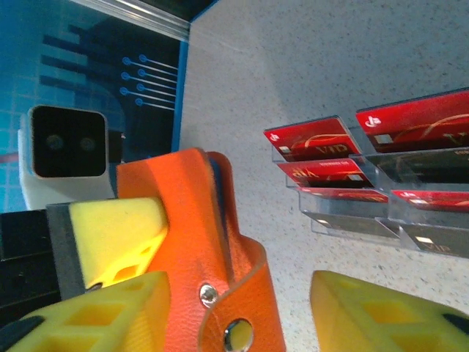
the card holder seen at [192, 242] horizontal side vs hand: left
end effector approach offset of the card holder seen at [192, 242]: 1.2 centimeters
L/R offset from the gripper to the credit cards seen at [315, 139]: right: 6.7 centimeters
